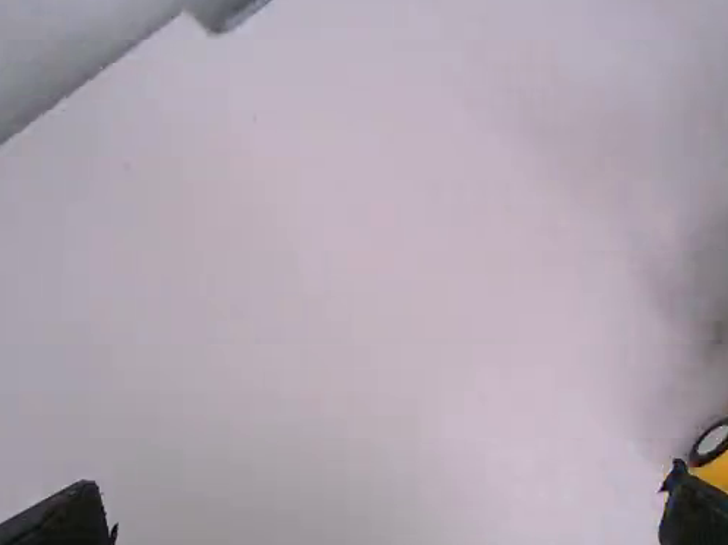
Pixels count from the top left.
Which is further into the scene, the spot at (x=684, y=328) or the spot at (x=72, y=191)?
the spot at (x=72, y=191)
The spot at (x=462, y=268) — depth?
0.279 metres
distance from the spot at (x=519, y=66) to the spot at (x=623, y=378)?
0.179 metres
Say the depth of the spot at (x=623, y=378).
0.256 metres
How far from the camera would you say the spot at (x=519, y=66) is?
0.321 metres
